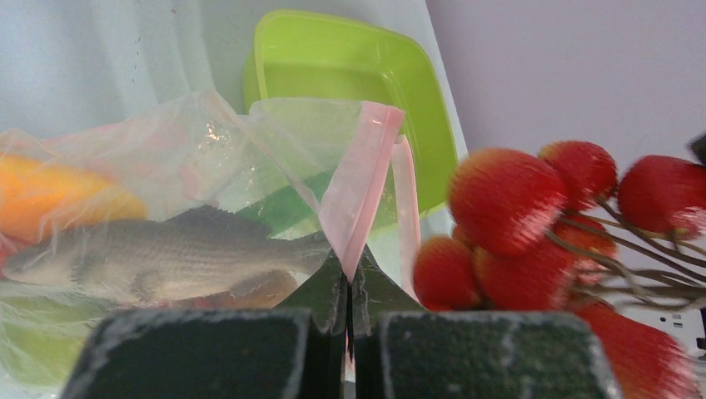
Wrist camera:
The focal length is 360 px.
Q1. From where this photo was taken, how far away is the point at <67, 220>?
1: 266 mm
2: 112 mm
3: 172 mm
4: 410 mm
A1. 1

Q2. How far away does the point at <207, 105> sit from the point where this was shot?
1: 822 mm
2: 377 mm
3: 556 mm
A2. 2

Q3. Can you tell how far the point at <672, 109> is from the camera?
1: 280 mm
2: 624 mm
3: 931 mm
4: 418 mm
A3. 2

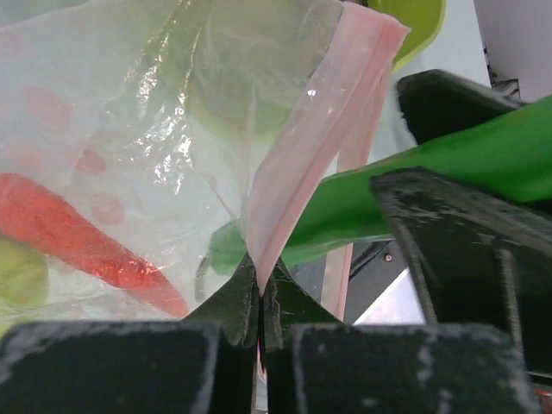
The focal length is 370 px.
Q4. From where this photo was taken, how far away is the point at <143, 262>?
1: 499 mm
2: 730 mm
3: 341 mm
A4. 3

Q5. How far away does the point at <84, 216> sit from the point where this was shot?
1: 315 mm
2: 144 mm
3: 689 mm
A5. 1

Q6. Can you tell how far the point at <177, 164> is from the camera?
1: 666 mm
2: 187 mm
3: 353 mm
A6. 3

